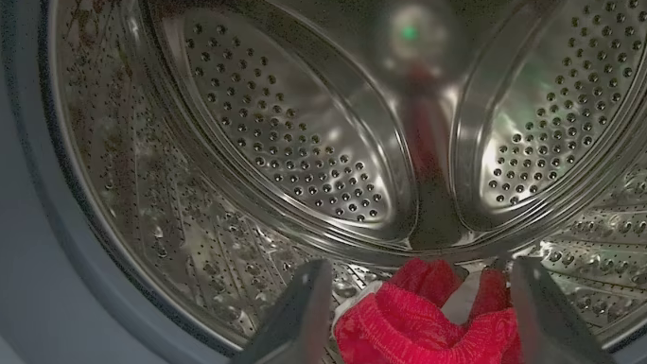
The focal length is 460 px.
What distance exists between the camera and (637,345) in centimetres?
18.7

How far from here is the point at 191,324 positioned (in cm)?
28.1

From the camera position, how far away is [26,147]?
0.772 ft

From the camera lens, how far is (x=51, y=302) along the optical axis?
0.223 meters

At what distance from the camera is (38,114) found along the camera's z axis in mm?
247
